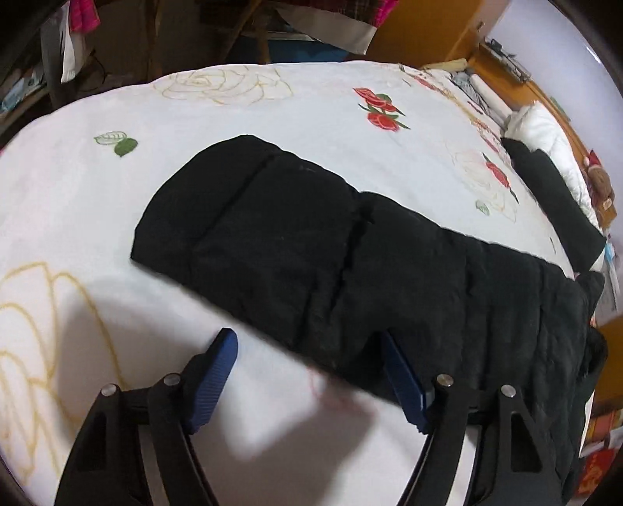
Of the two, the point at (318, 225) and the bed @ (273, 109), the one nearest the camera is the point at (318, 225).
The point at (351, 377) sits 10.4 centimeters from the camera.
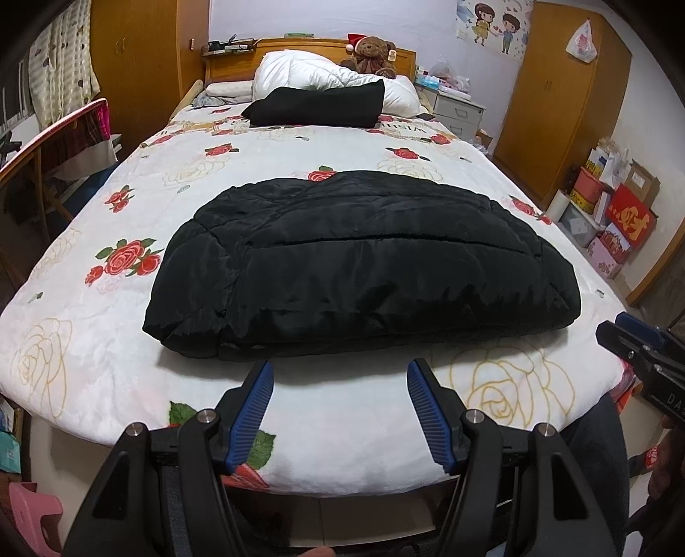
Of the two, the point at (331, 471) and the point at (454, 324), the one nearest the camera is the point at (331, 471).
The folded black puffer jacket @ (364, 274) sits 18.7 centimeters from the camera.
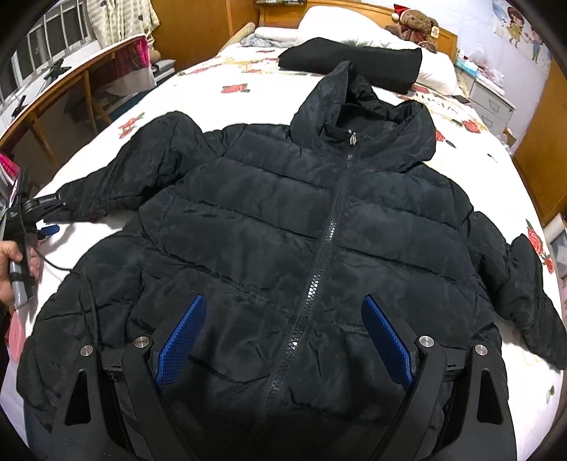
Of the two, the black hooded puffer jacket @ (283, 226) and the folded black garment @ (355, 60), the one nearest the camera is the black hooded puffer jacket.
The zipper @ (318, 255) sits 20.4 centimeters from the camera.
